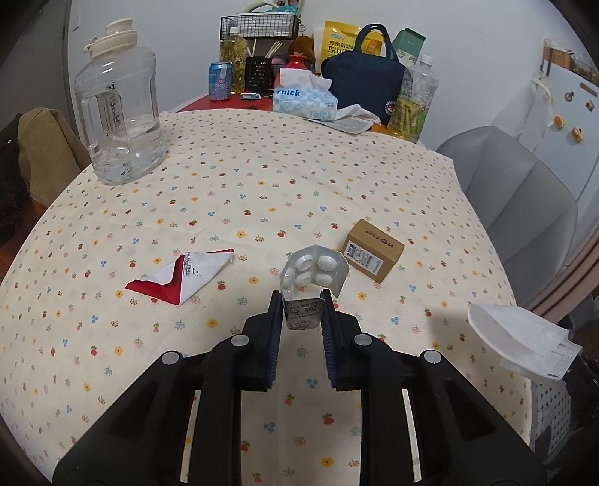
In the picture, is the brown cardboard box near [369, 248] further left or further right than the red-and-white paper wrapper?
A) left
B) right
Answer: B
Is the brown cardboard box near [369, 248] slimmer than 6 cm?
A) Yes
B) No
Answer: A
